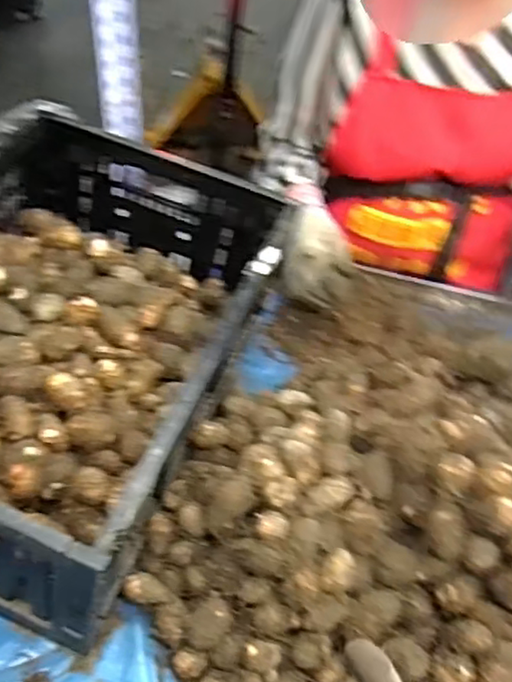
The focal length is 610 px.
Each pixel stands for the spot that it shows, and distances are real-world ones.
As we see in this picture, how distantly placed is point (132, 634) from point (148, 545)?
3.96 inches

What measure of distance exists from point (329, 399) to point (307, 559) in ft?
0.780

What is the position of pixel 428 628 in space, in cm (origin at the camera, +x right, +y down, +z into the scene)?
(16.8, 28.3, 59.7)

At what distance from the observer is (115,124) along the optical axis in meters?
0.952

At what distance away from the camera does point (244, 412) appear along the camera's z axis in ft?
2.606

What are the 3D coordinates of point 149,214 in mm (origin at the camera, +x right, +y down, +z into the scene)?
(-164, -176, 950)

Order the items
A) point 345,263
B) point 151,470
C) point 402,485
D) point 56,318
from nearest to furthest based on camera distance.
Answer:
point 151,470 → point 402,485 → point 56,318 → point 345,263

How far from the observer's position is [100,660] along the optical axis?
577 mm

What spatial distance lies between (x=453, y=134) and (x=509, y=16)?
132 mm

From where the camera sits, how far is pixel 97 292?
813 mm

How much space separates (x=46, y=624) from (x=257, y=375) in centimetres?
49.7

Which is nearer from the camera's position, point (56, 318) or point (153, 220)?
point (56, 318)

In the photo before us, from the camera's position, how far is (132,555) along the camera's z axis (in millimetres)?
640

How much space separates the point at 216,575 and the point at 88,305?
38.4 cm

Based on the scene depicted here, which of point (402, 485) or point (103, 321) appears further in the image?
point (103, 321)

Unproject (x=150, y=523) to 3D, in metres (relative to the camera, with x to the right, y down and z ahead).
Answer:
(-0.119, 0.208, 0.662)

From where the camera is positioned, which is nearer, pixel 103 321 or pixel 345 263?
pixel 103 321

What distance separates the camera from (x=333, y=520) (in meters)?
0.635

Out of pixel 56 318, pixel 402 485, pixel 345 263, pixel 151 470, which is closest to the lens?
pixel 151 470

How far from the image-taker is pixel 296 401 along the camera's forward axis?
0.819 metres

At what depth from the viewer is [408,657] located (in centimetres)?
56.2

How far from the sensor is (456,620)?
23.29 inches

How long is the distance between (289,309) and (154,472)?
0.565 meters
